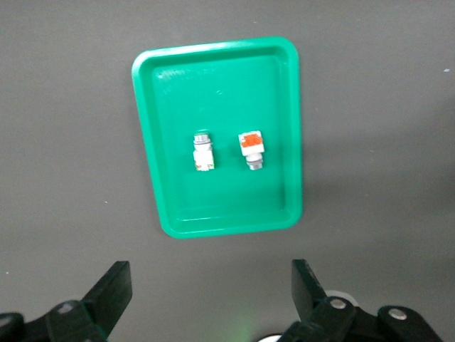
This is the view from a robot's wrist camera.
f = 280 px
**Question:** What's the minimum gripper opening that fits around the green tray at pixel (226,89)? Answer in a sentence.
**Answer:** It measures about 0.263 m.

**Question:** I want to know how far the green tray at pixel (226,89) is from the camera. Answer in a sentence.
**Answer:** Its depth is about 0.467 m.

